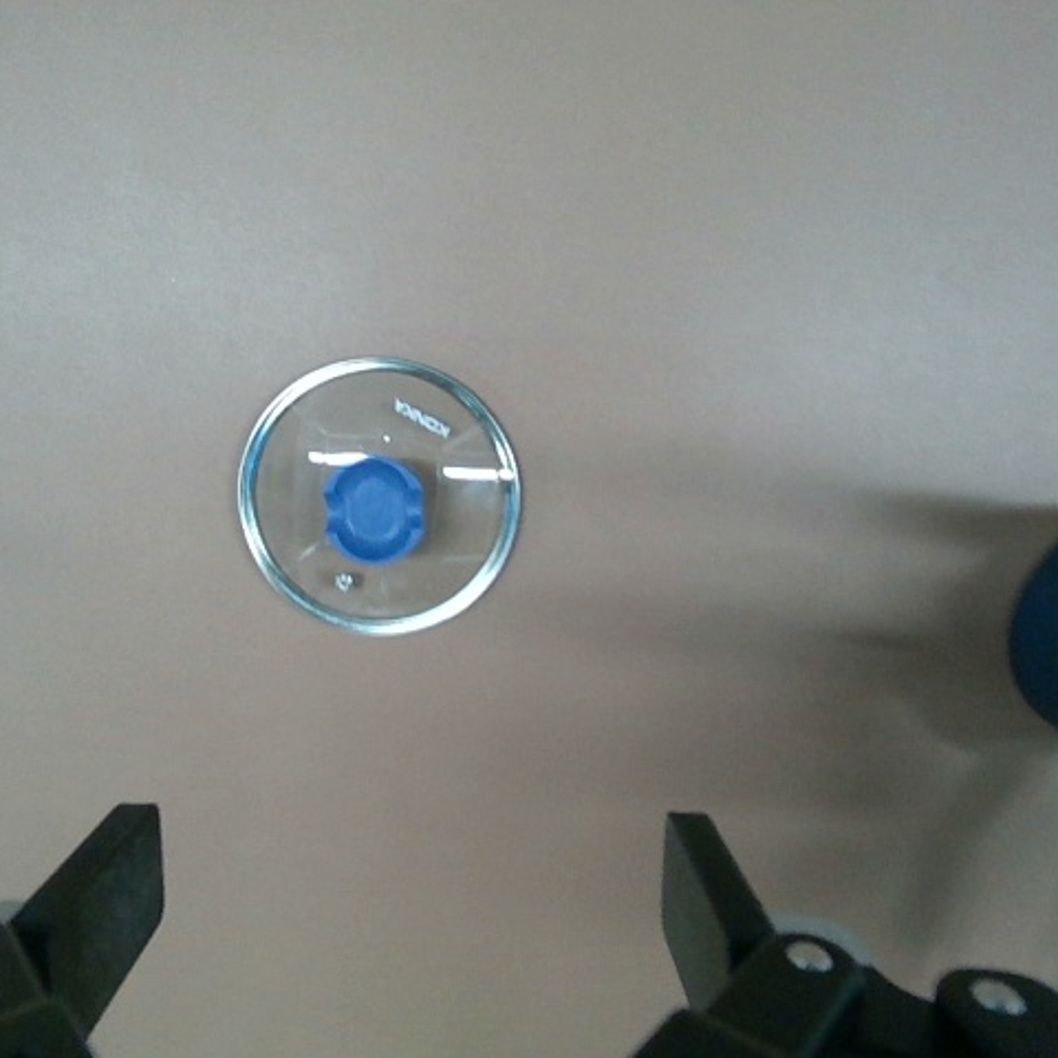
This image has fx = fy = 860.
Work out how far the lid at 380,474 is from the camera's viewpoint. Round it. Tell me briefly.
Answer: Roughly 48 cm.
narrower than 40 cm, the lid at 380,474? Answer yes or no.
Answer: Yes.
